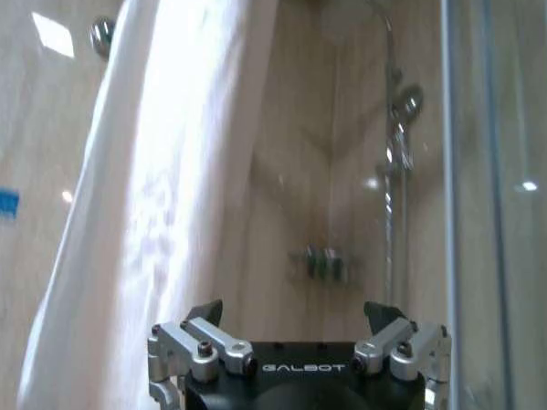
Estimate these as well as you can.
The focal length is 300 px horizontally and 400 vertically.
[request] I need to know which of pixel (138,211) and pixel (507,394) is farther from the camera. Reply in plain English.
[reply] Farther: pixel (507,394)
[request] How far is pixel (245,277) beyond pixel (479,217) as seen from the camera? Reply in plain English.
[reply] Just about 12.8 in.
[request] Pixel (507,394) is how far from pixel (498,331)? Reply in plain English.
[reply] Straight line: 4.4 in.
